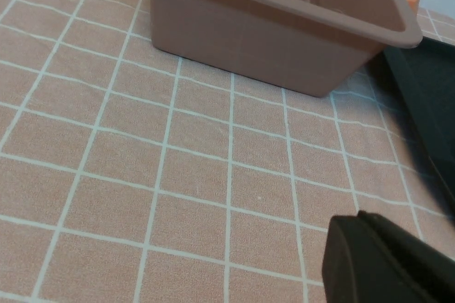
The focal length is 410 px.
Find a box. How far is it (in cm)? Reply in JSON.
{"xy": [256, 40], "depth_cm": 32.5}
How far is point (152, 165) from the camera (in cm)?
27.1
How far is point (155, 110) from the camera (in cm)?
30.6
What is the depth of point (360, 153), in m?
0.341
